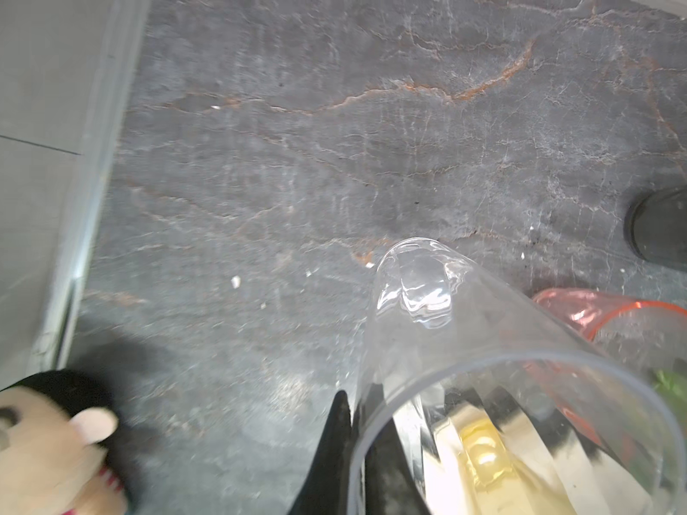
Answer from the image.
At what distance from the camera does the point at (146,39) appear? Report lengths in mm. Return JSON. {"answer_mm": 271}
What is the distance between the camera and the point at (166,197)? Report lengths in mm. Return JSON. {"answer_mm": 284}
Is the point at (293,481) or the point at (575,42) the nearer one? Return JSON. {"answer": "point at (575,42)"}
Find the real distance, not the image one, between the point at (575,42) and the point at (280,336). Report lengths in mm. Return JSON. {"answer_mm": 355}
